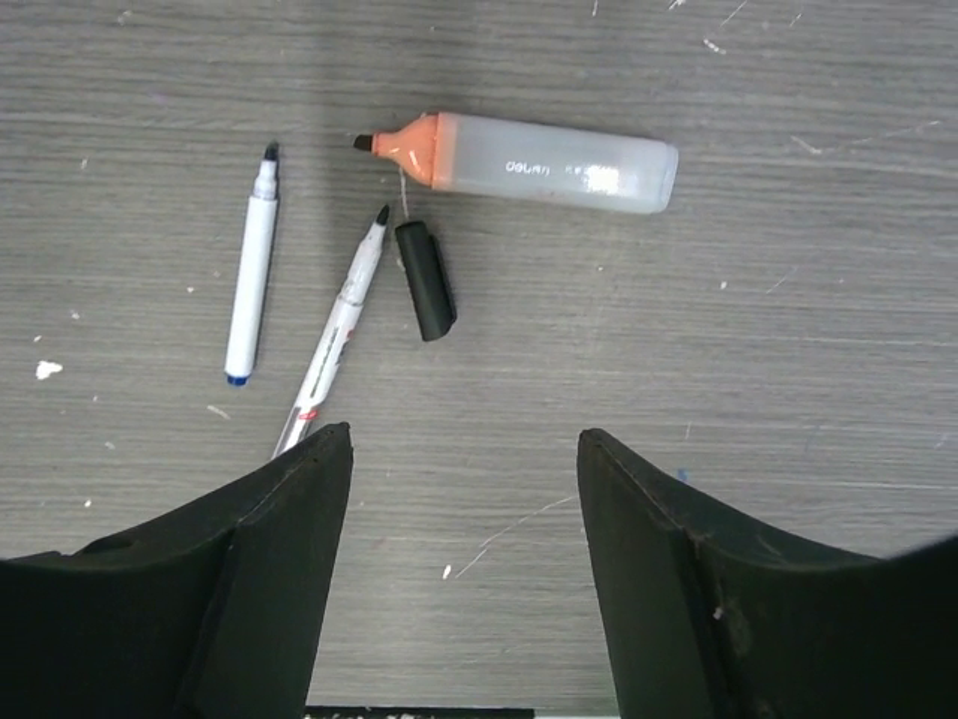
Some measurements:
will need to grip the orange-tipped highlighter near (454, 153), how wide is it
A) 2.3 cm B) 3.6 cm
A)
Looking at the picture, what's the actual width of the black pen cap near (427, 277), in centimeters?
1.4 cm
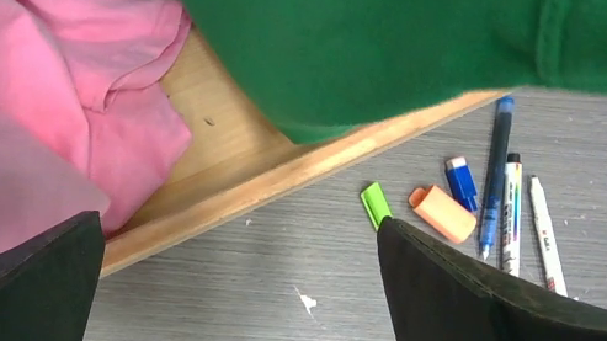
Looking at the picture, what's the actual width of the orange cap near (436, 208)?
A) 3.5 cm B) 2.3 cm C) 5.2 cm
B)
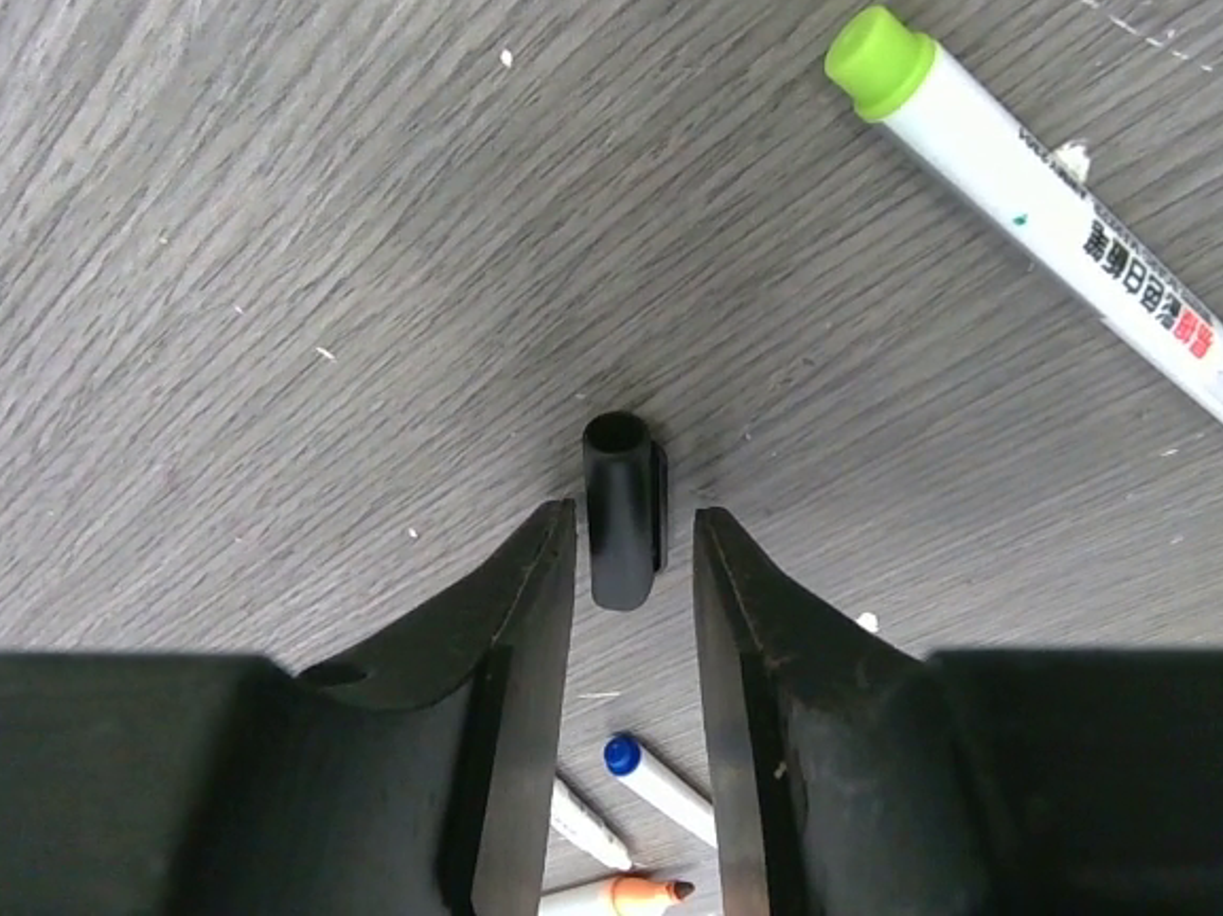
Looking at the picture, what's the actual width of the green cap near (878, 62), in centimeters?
1.0 cm
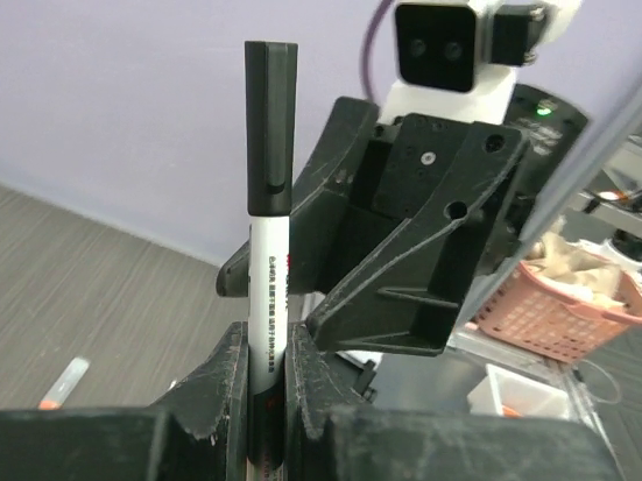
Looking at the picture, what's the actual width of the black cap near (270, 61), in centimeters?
1.1 cm
